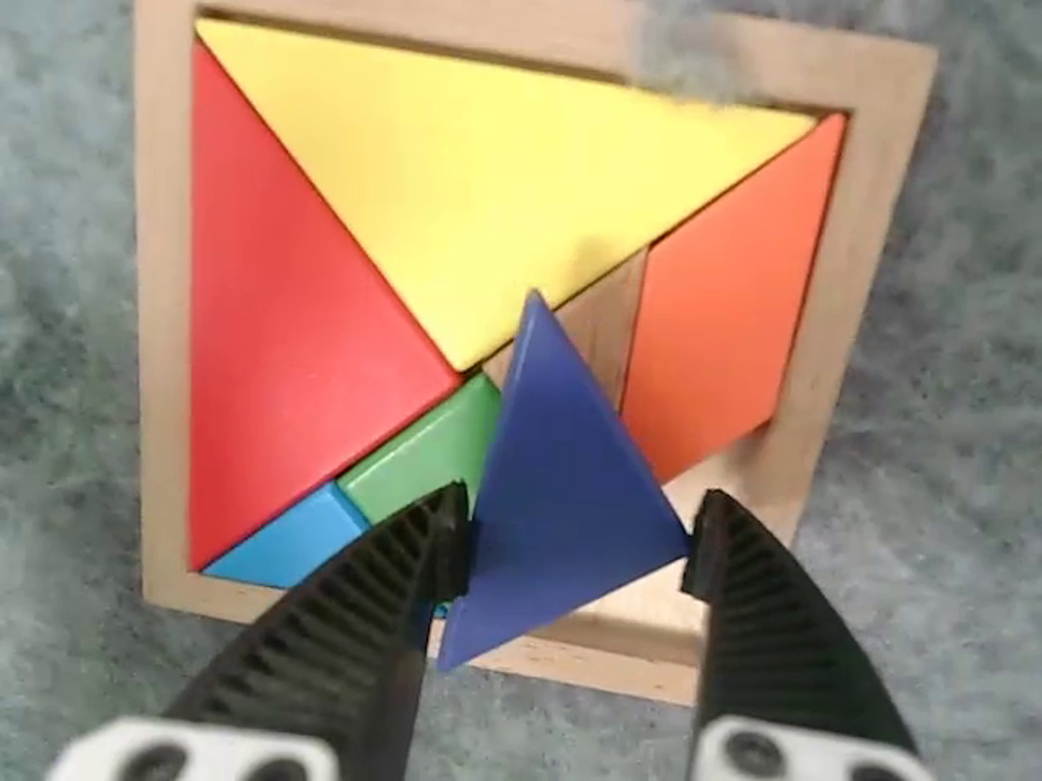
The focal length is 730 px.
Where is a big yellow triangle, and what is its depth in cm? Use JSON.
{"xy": [474, 196], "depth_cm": 11.6}
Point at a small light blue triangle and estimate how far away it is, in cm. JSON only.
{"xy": [285, 545], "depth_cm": 13.8}
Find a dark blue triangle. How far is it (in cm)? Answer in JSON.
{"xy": [554, 472], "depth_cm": 11.0}
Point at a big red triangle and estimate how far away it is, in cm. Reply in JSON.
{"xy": [285, 360], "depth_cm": 12.7}
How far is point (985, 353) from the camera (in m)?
0.13
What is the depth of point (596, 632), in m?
0.14
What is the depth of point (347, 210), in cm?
11.8
